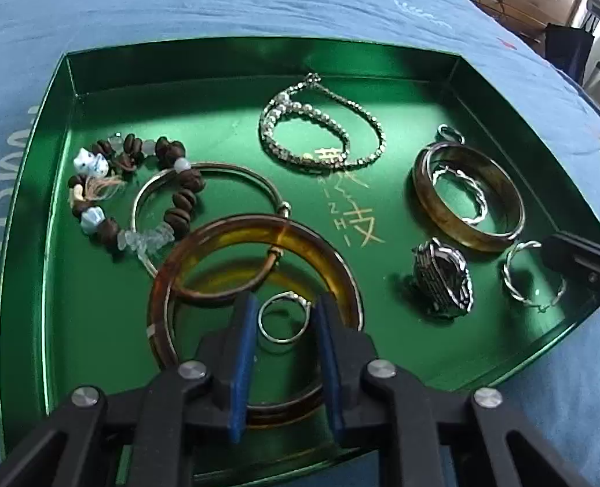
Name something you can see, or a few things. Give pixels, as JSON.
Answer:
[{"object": "thin silver bangle", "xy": [234, 169]}, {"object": "amber bangle", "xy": [234, 231]}, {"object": "twisted silver hoop", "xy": [518, 288]}, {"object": "bead bracelet", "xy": [130, 189]}, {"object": "small silver ring", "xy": [262, 328]}]

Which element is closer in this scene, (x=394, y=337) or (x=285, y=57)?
(x=394, y=337)

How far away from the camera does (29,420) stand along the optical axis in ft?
0.256

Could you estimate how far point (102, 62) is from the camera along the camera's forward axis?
167mm

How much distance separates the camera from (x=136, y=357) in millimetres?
114

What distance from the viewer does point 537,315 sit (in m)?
0.159

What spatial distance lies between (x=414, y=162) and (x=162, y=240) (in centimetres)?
13.8

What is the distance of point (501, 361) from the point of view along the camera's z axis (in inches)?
5.55

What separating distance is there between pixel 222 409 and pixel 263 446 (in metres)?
0.047

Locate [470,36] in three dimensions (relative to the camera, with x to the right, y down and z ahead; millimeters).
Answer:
(267, -308, 431)

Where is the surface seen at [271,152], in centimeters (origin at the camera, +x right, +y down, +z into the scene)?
(-1.5, -4.8, 18.1)

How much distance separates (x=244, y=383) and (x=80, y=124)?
171mm

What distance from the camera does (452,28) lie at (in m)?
0.428

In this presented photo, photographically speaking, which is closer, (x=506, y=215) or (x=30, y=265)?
(x=30, y=265)

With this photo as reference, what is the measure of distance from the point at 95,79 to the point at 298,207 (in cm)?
14.9

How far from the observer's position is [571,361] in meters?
0.146

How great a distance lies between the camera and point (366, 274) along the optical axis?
15.3cm

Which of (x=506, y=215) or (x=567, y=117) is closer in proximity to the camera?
(x=506, y=215)
